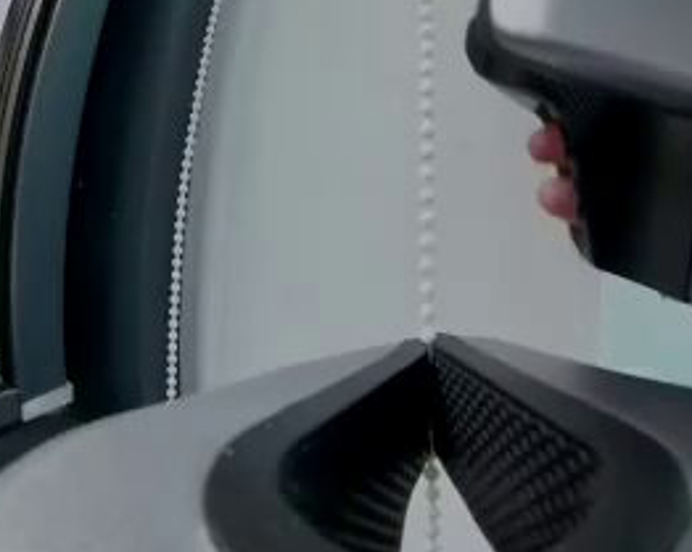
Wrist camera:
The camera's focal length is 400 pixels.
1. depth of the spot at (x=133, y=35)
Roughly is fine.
roughly 0.19 m
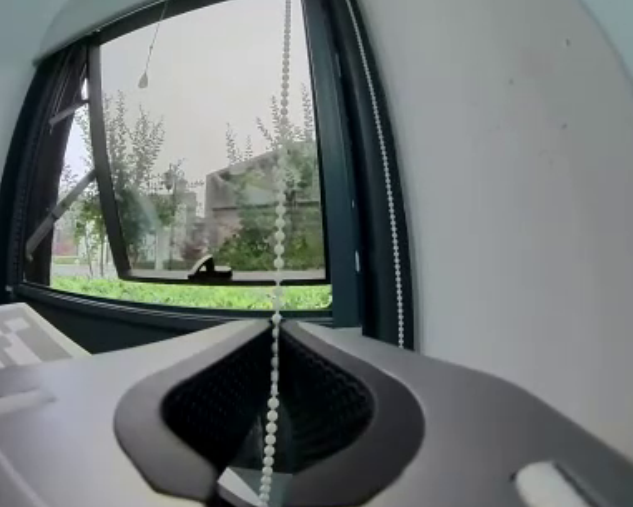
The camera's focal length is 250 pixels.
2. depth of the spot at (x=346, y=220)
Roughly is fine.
roughly 0.30 m
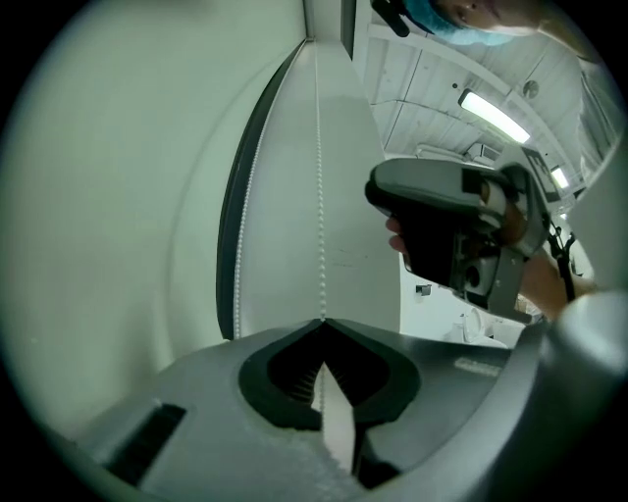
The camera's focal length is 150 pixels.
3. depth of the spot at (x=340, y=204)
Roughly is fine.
roughly 0.21 m
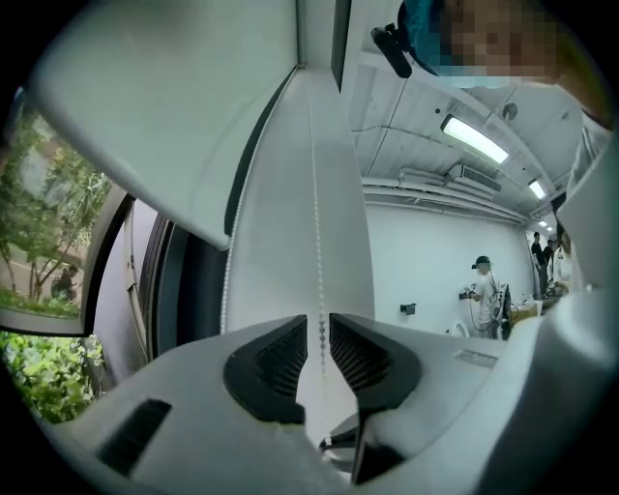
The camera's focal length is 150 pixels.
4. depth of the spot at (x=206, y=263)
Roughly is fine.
roughly 0.18 m
